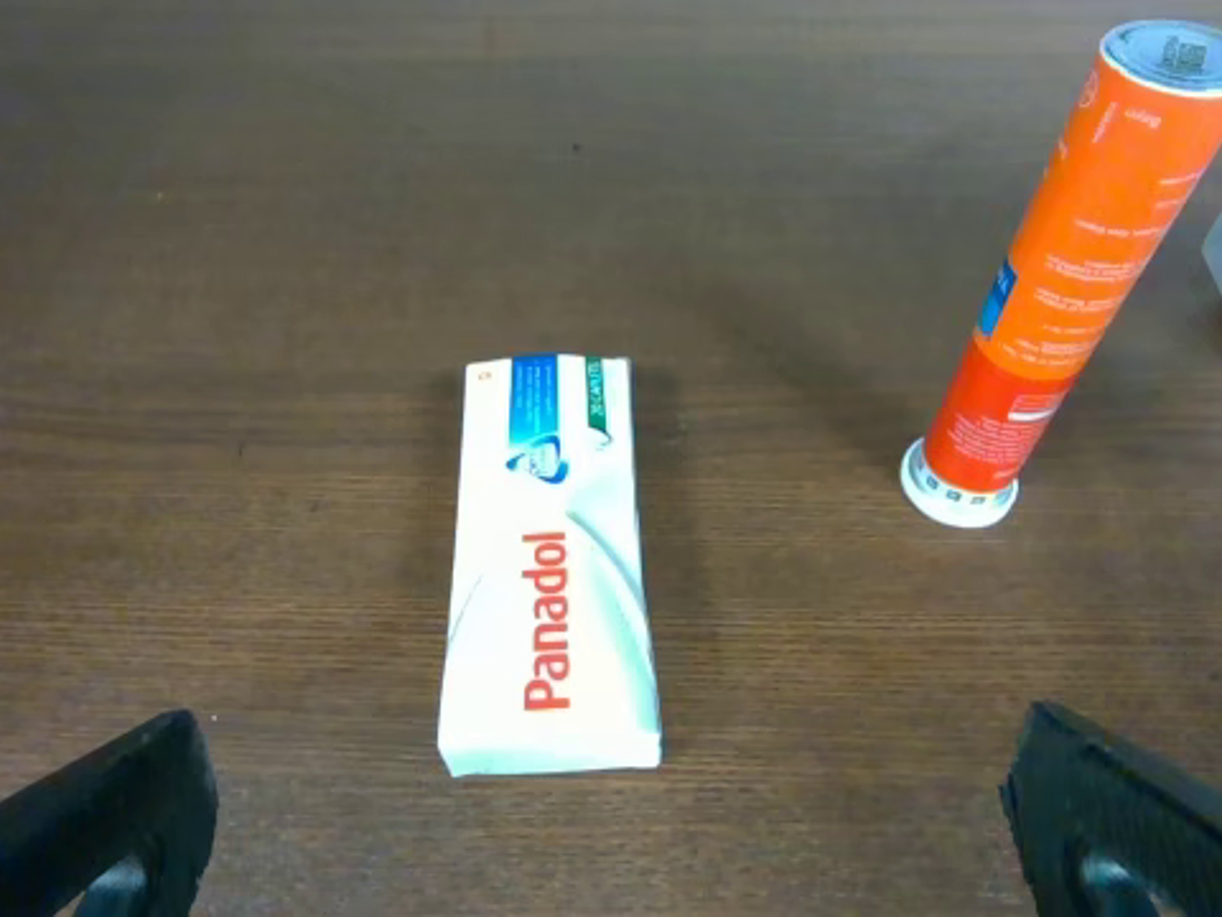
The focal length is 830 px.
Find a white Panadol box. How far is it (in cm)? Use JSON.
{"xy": [551, 709], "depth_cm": 19.1}
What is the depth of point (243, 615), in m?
0.237
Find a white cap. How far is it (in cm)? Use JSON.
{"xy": [958, 508], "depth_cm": 24.9}
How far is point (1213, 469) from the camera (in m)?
0.263
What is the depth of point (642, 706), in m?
0.193
